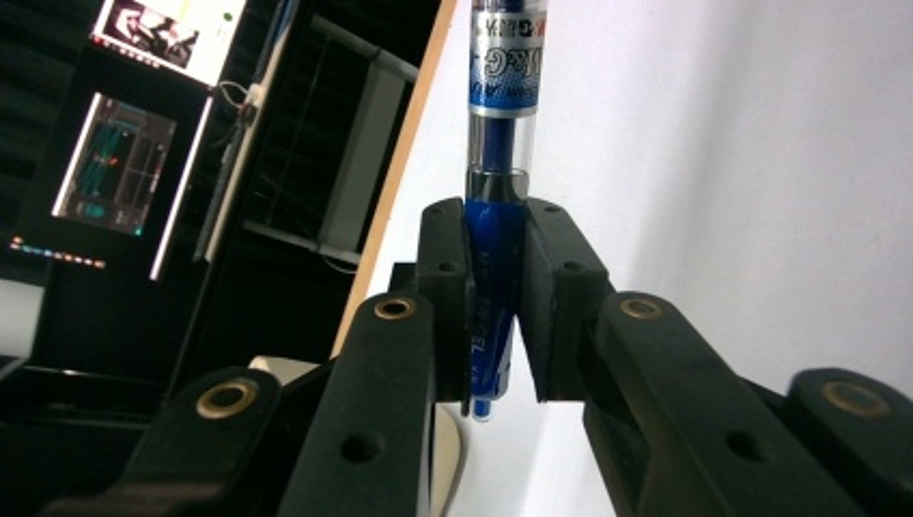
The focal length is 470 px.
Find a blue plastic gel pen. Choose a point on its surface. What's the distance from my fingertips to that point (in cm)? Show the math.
Where the fingertips would meet: pixel (498, 266), depth: about 11.2 cm
Blue plastic gel pen: pixel (498, 91), depth: about 9.4 cm
Forward = object depth - fingertip depth = 9.4 - 11.2 = -1.8 cm
Right of the fingertips: about -0.1 cm
Down from the fingertips: about -3.5 cm
Straight-line distance = sqrt(forward^2 + right^2 + down^2) = sqrt((-1.8)^2 + (-0.1)^2 + (-3.5)^2) = 3.9 cm
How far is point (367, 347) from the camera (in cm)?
6.6
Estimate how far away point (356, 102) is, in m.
1.872
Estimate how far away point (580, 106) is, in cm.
25.7
